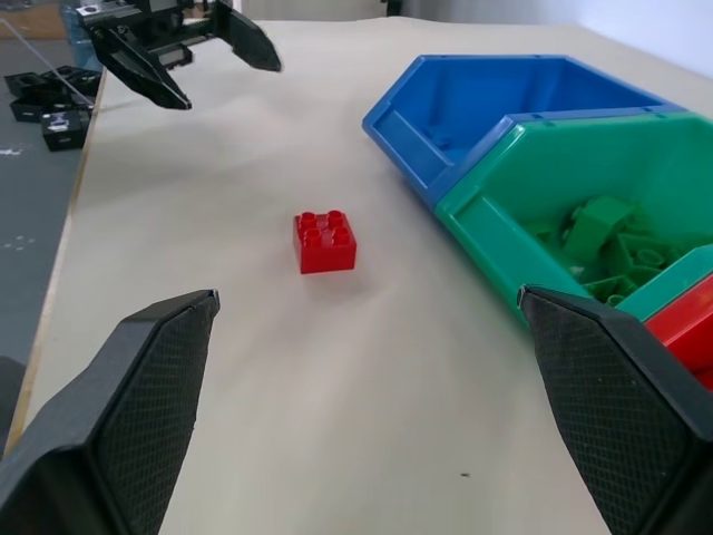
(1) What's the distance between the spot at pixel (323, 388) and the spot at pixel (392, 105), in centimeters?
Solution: Best guess: 22cm.
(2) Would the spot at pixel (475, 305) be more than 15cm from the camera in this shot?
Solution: Yes.
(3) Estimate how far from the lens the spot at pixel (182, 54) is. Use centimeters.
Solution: Around 33cm.
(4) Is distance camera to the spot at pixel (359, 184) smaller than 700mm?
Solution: Yes.
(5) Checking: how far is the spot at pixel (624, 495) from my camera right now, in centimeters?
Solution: It's about 7cm away.
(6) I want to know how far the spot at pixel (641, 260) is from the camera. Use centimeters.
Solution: 25cm, roughly.
